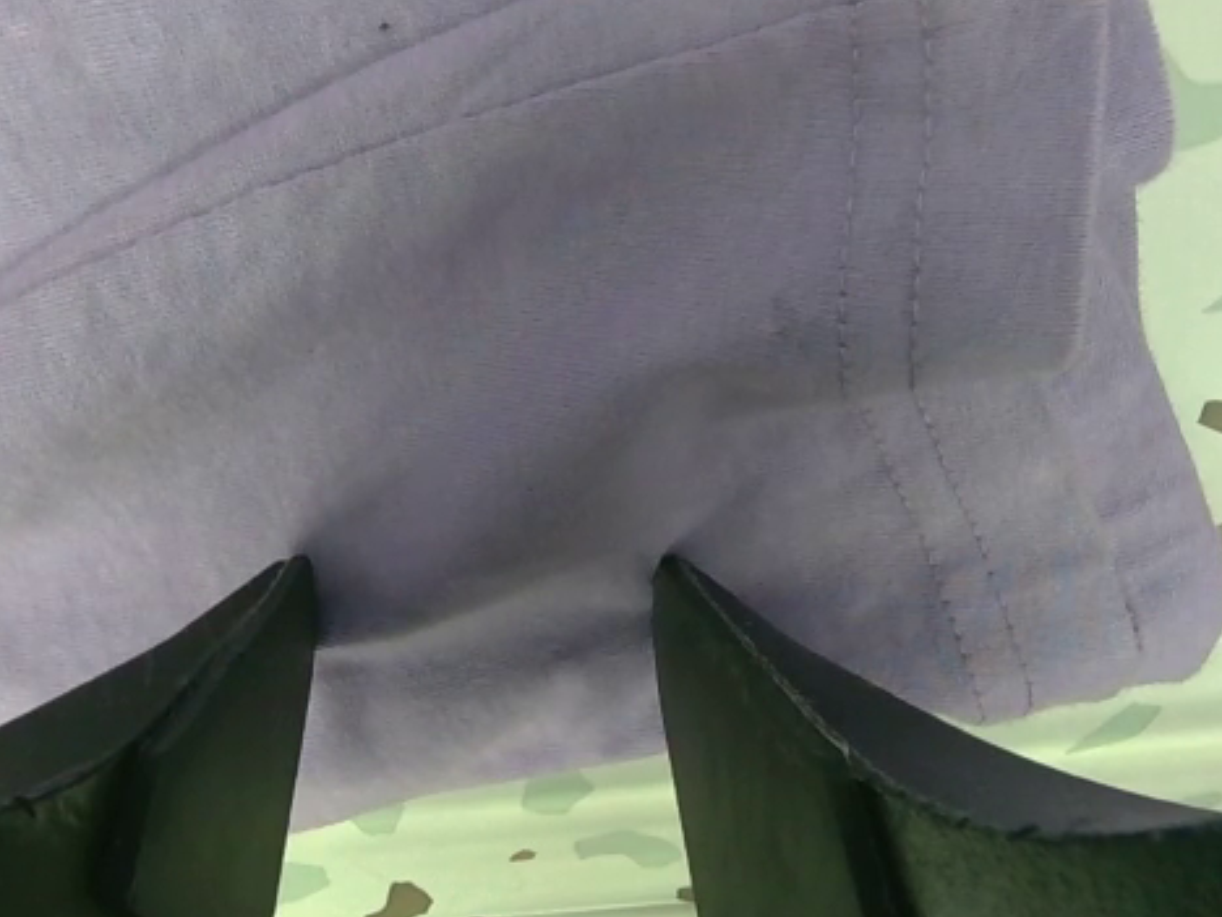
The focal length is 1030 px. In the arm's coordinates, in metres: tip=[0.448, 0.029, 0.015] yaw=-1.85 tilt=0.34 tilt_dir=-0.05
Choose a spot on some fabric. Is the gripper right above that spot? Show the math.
Fabric: pixel (484, 215)
Where the gripper would land: (481, 584)
Offset right in the image ≈ 0.001 m
Offset up in the image ≈ 0.055 m
Image right, in the arm's axes = (cos(yaw), sin(yaw)) = (cos(-1.85), sin(-1.85)) = (-0.276, -0.961)
Image up, in the arm's axes = (-sin(yaw), cos(yaw)) = (0.961, -0.276)
Move = offset right · image right + offset up · image up = 0.001 · (-0.276, -0.961) + 0.055 · (0.961, -0.276) = (0.053, -0.016) m
Target = tip + move = (0.448, 0.029) + (0.053, -0.016) = (0.501, 0.013) m
Distance to move = √(0.053² + (-0.016)²) = 0.055 m
Lined up (within 0.02 m)? 0.055 ≥ 0.02, so no
